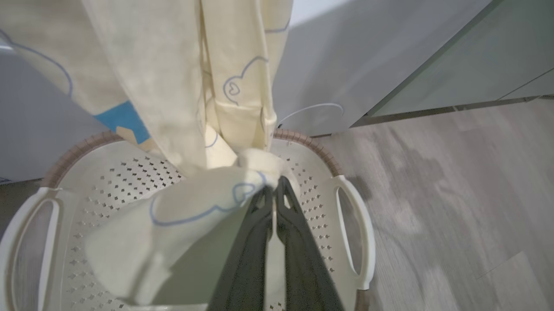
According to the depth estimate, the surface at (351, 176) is 45.0 cm from the camera.
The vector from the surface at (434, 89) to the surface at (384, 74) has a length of 17.6 cm.
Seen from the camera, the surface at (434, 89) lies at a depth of 37.1 cm.
